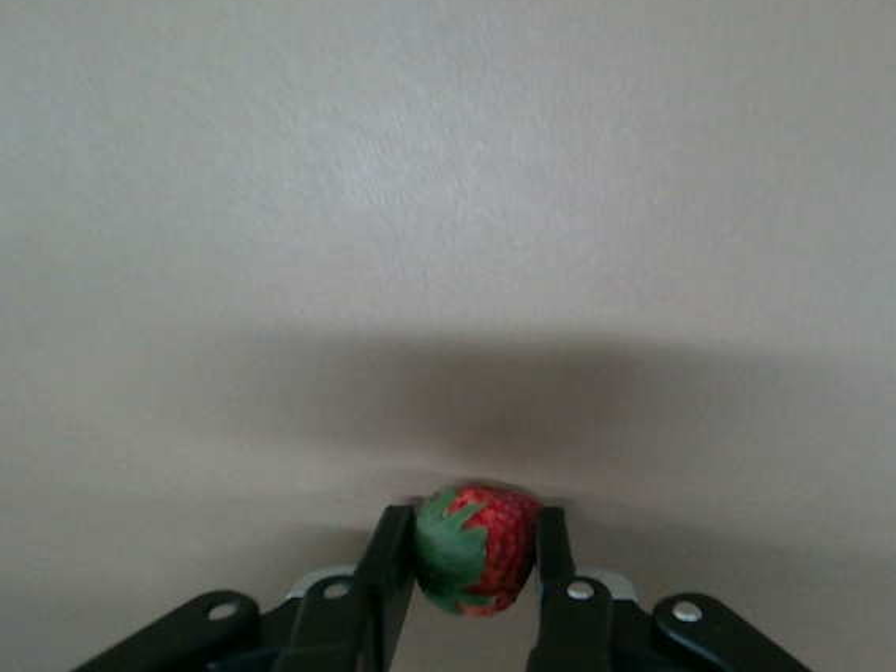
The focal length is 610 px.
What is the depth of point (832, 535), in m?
0.163
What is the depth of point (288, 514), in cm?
16.0
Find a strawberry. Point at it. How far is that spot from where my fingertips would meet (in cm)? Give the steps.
Where the fingertips would meet: pixel (472, 543), depth ≈ 16.4 cm
Strawberry: pixel (474, 551), depth ≈ 13.7 cm
Forward = object depth - fingertip depth = 13.7 - 16.4 = -2.7 cm
Right of the fingertips ≈ 0.2 cm
Down from the fingertips ≈ -0.9 cm
Straight-line distance = sqrt(forward^2 + right^2 + down^2) = sqrt((-2.7)^2 + 0.2^2 + (-0.9)^2) = 2.9 cm
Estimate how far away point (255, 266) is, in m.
0.155
